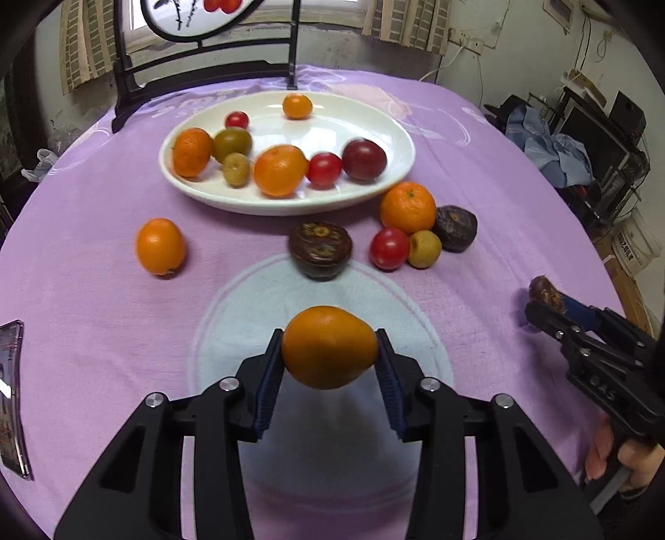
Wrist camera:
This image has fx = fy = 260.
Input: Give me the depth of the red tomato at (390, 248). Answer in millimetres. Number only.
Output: 162
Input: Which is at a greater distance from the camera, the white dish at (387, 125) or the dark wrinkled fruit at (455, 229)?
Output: white dish
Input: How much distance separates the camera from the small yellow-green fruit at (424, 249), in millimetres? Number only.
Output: 166
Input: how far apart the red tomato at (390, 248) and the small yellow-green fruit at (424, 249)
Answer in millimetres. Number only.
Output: 26
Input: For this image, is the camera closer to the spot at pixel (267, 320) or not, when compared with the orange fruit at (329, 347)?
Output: nope
